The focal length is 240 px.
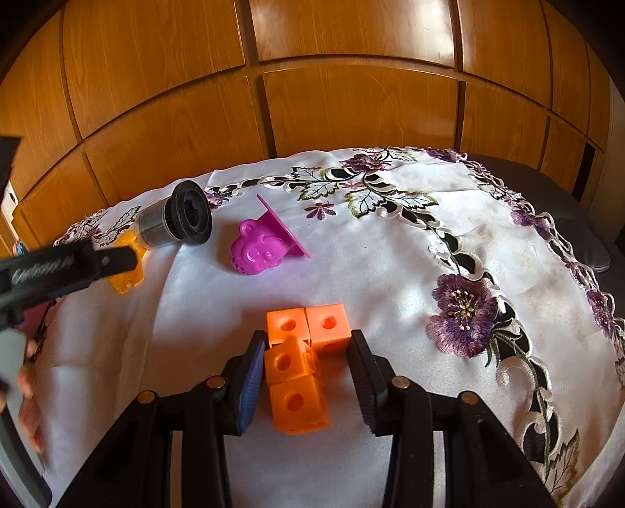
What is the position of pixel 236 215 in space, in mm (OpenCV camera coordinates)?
(-70, -57, 227)

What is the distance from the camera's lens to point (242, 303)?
0.149m

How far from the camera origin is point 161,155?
0.344 metres

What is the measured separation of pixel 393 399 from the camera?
0.229 feet

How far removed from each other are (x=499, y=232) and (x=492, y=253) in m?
0.041

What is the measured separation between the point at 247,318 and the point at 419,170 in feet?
0.878

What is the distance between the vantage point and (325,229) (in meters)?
0.196

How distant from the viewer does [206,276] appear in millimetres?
170

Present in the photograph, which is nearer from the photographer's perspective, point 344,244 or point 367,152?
point 344,244

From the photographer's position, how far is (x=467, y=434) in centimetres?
4.6

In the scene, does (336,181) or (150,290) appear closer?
(150,290)

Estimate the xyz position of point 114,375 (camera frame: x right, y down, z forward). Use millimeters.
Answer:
(-127, 68, 108)

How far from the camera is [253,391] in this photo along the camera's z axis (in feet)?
0.272

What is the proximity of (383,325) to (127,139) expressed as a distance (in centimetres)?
50.3

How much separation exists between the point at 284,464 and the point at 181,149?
1.509 ft

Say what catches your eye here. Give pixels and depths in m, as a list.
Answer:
- white embroidered cloth (390,242): 0.176 m
- cylinder (175,220): 0.163 m
- mould (261,250): 0.148 m
- yellow block (136,276): 0.165 m

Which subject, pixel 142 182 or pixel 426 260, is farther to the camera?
pixel 142 182

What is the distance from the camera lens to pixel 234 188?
0.274m
